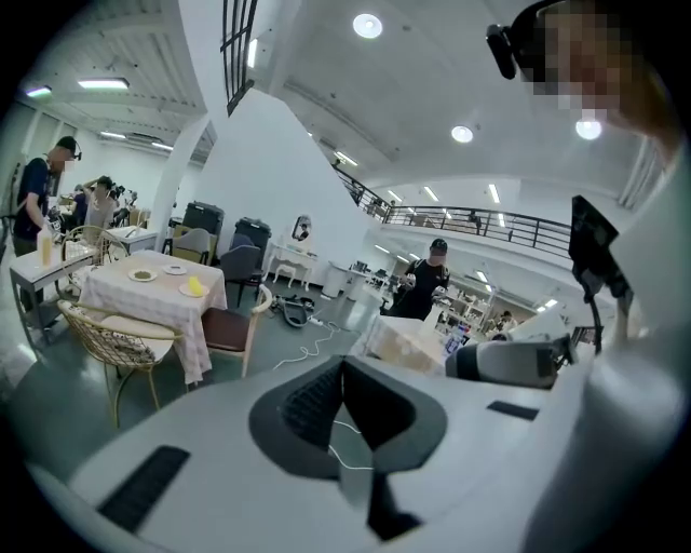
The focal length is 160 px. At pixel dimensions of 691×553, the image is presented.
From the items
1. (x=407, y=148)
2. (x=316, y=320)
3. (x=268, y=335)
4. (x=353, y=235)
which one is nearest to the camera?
(x=268, y=335)

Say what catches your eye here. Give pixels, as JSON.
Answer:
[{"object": "table", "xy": [151, 295]}]

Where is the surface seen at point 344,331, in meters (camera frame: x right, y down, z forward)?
(0.045, 0.824, 2.422)

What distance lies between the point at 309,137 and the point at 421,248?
4675 millimetres

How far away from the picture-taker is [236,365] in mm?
1091

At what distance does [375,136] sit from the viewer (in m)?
4.974

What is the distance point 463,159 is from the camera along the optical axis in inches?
147.03

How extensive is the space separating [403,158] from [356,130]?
2.083m

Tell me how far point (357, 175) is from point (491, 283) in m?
6.921

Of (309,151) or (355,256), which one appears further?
(355,256)

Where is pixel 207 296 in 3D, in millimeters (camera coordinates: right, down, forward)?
(-703, 100, 711)

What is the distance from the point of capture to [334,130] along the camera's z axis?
16.941 ft

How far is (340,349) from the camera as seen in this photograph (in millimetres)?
1876

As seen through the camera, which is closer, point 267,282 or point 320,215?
point 267,282

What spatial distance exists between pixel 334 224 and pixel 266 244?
175.8 centimetres

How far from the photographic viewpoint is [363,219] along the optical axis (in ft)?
13.404

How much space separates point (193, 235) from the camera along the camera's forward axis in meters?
1.443

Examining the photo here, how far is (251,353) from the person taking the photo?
4.064ft
